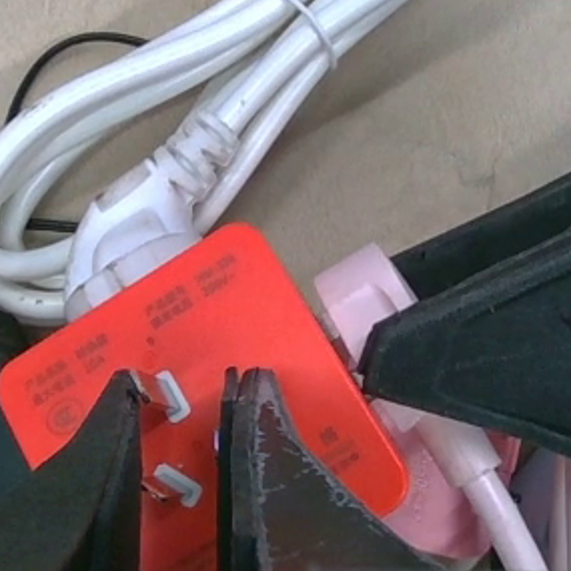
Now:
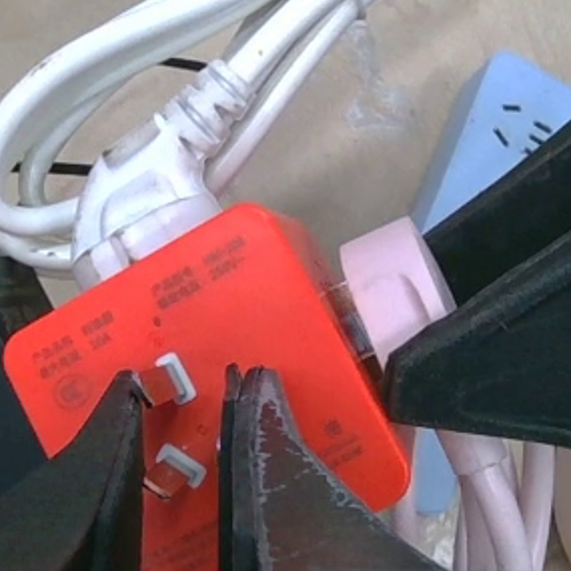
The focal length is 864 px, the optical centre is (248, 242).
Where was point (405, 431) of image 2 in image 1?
moved
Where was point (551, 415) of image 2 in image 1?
moved
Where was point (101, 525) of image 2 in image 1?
on the gripper
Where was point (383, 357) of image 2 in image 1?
moved
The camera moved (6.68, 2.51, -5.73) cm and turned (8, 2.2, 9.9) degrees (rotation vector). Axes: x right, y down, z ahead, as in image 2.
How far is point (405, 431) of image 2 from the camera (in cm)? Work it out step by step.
Same point in image 1: it moved, so can't triangulate
Estimated depth ≈ 16.2 cm
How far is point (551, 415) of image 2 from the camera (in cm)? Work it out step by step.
Same point in image 1: it moved, so can't triangulate
Estimated depth ≈ 14.9 cm
